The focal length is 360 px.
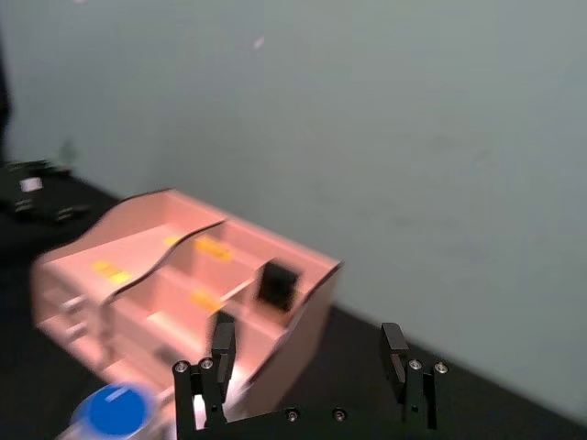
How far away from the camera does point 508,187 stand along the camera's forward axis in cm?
45.1

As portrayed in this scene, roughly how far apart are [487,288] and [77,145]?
871 millimetres

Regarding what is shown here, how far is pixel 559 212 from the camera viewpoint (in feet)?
1.423

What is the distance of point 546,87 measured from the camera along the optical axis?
0.410 m

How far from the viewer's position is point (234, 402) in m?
0.274

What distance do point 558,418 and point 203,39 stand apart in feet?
2.467

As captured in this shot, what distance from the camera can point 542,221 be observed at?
1.456 feet

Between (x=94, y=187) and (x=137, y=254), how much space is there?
1.509 ft

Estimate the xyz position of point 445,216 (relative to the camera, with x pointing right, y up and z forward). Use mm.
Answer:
(212, 5, 495)

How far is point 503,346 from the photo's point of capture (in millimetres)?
501

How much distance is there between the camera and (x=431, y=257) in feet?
1.694

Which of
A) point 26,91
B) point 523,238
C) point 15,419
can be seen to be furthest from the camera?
point 26,91

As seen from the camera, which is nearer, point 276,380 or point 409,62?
point 276,380

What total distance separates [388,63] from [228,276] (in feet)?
1.137

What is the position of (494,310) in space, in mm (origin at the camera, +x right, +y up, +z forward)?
(281, -124, 494)

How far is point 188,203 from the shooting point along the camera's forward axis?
19.78 inches

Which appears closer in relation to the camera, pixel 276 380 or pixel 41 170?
pixel 276 380

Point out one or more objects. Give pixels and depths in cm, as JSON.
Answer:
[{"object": "small blue-lidded jar", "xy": [116, 411], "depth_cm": 28.6}]
